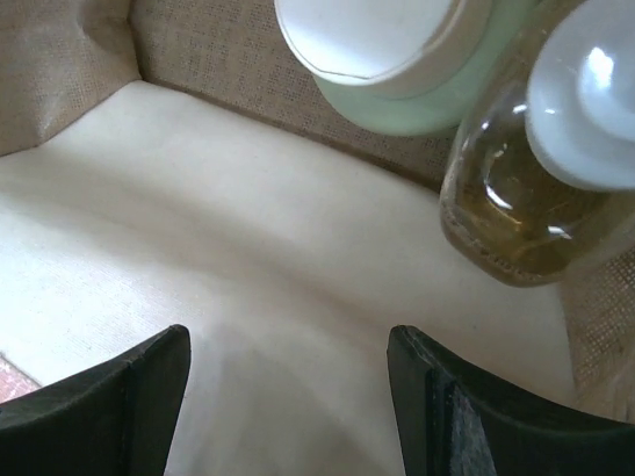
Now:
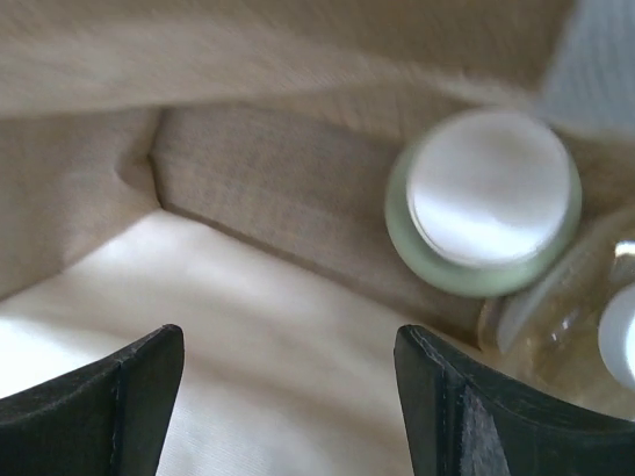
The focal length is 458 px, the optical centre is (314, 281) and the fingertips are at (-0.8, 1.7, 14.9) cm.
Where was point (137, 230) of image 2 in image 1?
[115, 102]
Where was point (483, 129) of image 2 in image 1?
out of view
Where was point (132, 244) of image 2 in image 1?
[111, 117]
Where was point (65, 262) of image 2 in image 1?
[41, 136]
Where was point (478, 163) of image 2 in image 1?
out of view
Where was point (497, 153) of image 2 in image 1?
out of view
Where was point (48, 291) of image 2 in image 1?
[21, 164]
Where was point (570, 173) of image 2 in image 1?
out of view
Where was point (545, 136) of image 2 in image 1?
out of view
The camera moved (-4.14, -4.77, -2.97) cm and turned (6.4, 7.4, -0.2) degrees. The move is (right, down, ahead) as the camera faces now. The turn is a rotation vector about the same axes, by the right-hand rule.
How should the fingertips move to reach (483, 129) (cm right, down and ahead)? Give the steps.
Match in image 1: out of view, so can't triangulate
Depth ≈ 13.3 cm
Right of the camera = (x − centre x) × depth / focal length = (483 − 314) × 13.3 / 458 = 4.9 cm
Down from the camera = (y − centre y) × depth / focal length = (129 − 281) × 13.3 / 458 = -4.4 cm
Offset = (right, down, depth) − fingertips = (4.9, -4.4, 13.3) − (-0.8, 1.7, 14.9) = (5.7, -6.1, -1.6) cm
Would closing now pinch that exact spot? no
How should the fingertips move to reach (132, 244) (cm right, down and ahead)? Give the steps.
Match in image 1: (111, 117)
Lens distortion: small
Corrected for the turn = (111, 117) rotated by (-6.4, -7.4, 0.2) degrees = (45, 163)
Parallax in x = 45 − 132 = -87 px
Pixels from centre = 45 − 314 = -269 px
Depth = (focal length × move right − pixels from centre × move ahead) / parallax = (458 × (-4.14) − (-269) × (-2.97)) / (-87) = (-1896.12 − 798.93) / (-87) = -2695.05 / (-87) = 31.0 cm
Right of the camera = (x − centre x) × depth / focal length = (132 − 314) × 31.0 / 458 = -12.3 cm
Down from the camera = (y − centre y) × depth / focal length = (244 − 281) × 31.0 / 458 = -2.5 cm
Offset = (right, down, depth) − fingertips = (-12.3, -2.5, 31.0) − (-0.8, 1.7, 14.9) = (-11.5, -4.2, 16.1) cm
Would closing now pinch that exact spot? no
